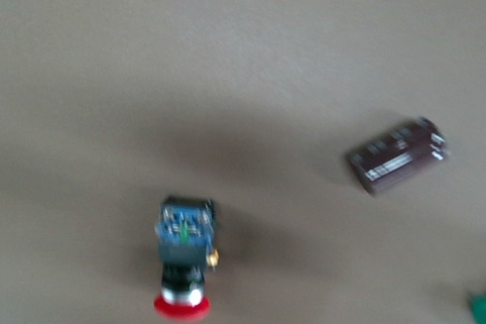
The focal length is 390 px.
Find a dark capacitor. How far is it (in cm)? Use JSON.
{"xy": [398, 155], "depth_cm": 23.8}
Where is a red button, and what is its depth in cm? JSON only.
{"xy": [185, 262], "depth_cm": 25.4}
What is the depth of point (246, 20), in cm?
23.8
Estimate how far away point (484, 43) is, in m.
0.239
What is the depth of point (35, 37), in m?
0.242
